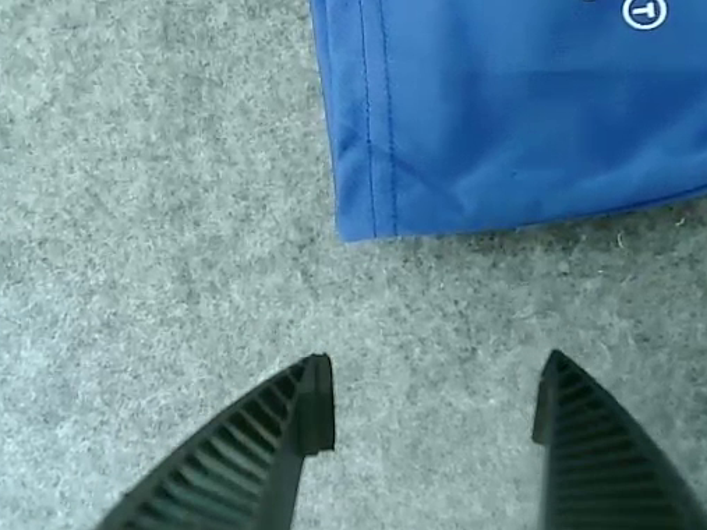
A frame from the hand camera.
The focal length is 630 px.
Input: Compute the depth of the spot at 455,109 in camera coordinates.
A. 19.1 centimeters B. 31.0 centimeters
Output: A
Input: What distance is the spot at 201,453 from the camera at?
A. 10.0 centimeters B. 7.0 centimeters
Output: A
Input: Camera-to-spot at 57,527 range?
A. 50.1 centimeters B. 34.4 centimeters C. 16.1 centimeters D. 23.5 centimeters
Output: D
Input: What is the distance between the camera and the spot at 158,24?
A. 47.5 centimeters B. 10.2 centimeters C. 22.0 centimeters D. 102.6 centimeters
Output: C
Input: How much distance separates the camera from the spot at 138,378?
A. 38.9 centimeters B. 22.7 centimeters C. 7.8 centimeters D. 13.3 centimeters
Output: B
Input: Give me the range from the camera to the spot at 420,433.
A. 9.0 centimeters B. 32.5 centimeters C. 21.2 centimeters D. 13.8 centimeters
Output: C
Input: Now find how far the spot at 43,433 is from the spot at 420,433.
A. 51.7 centimeters B. 21.4 centimeters C. 13.8 centimeters D. 33.3 centimeters
Output: C
